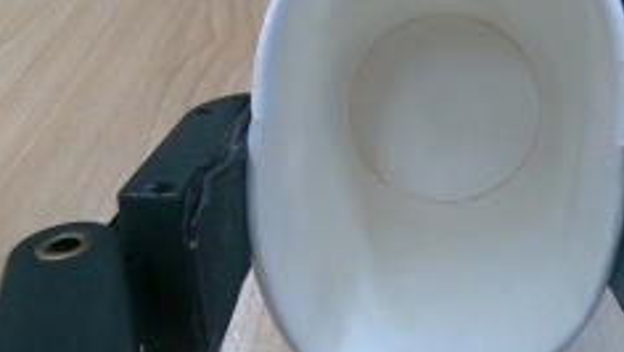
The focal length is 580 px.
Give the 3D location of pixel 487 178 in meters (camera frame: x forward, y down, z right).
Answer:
(0.104, 0.001, 0.033)

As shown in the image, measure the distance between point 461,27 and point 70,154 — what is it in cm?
21.8

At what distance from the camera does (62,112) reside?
0.943ft

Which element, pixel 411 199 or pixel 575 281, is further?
pixel 411 199

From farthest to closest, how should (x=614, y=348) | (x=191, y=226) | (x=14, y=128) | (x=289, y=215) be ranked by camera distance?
1. (x=14, y=128)
2. (x=614, y=348)
3. (x=289, y=215)
4. (x=191, y=226)

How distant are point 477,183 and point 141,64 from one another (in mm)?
244

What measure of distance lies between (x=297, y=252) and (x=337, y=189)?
1.5 cm

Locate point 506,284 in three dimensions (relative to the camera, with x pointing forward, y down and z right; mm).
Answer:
(90, 18, 31)

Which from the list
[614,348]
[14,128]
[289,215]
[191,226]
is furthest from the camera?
[14,128]

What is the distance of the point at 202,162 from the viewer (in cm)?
7.6

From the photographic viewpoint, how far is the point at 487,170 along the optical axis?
10.4cm

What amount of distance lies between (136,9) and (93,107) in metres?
0.081

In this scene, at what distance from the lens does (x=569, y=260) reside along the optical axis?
0.083m

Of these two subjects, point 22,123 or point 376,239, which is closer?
point 376,239

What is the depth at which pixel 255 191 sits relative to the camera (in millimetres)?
88

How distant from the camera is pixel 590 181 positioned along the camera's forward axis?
8.1 centimetres

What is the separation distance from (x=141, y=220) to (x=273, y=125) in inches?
1.09

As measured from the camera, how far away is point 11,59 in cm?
31.3

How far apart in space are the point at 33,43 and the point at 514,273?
12.02 inches

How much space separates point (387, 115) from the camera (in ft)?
0.348

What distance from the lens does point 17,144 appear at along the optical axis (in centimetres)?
27.5

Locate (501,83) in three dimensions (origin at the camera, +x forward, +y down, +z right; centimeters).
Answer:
(9.9, -1.7, 3.4)

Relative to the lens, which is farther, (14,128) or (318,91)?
(14,128)
